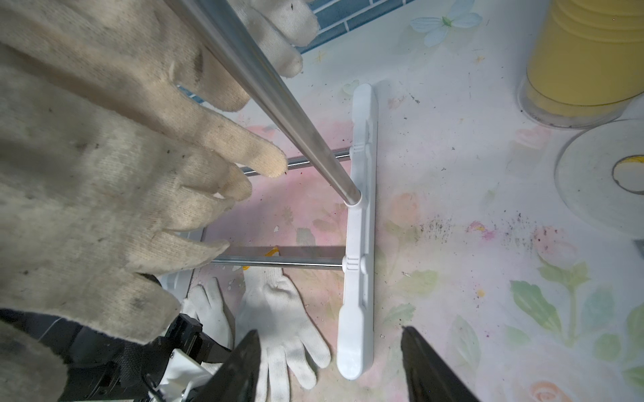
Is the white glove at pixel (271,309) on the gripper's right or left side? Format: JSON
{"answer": "left"}
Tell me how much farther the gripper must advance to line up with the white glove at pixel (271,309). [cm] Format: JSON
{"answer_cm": 18.1}
